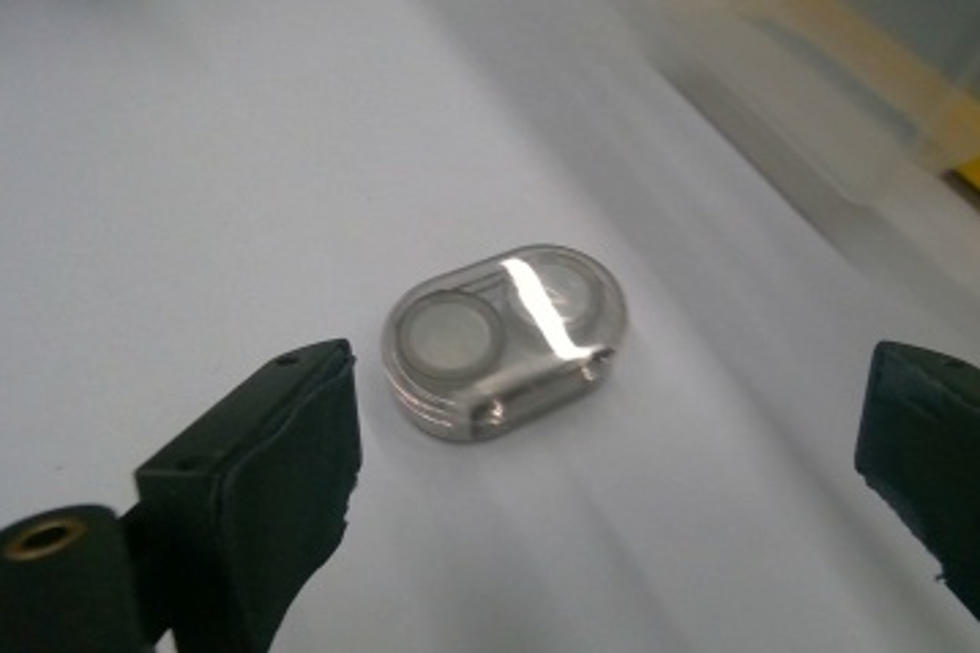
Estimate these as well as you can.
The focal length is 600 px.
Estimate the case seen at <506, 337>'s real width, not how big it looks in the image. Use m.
approximately 0.044 m
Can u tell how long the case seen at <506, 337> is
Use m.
approximately 0.064 m
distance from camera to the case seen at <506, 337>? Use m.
approximately 0.148 m
